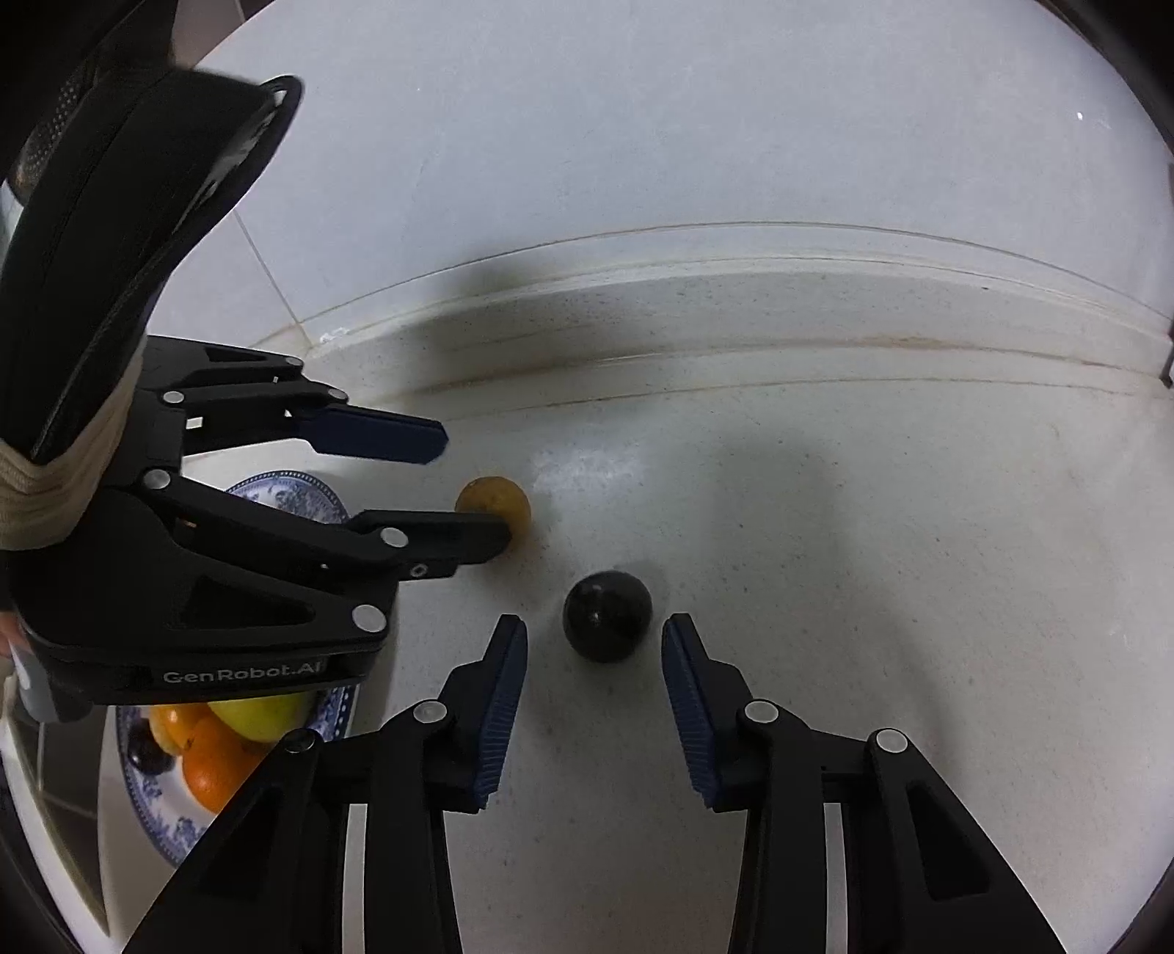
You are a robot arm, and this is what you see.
Input: Dragging a cursor across the photo from the left edge to the right edge, which would it pass first, the yellow-green fruit near x=263, y=720 or the dark round fruit near x=609, y=607?
Output: The yellow-green fruit
Input: If the yellow-green fruit near x=263, y=720 were shoved straight toward the dark round fruit near x=609, y=607, which way would it slide in the camera's view, right or left?
Output: Right
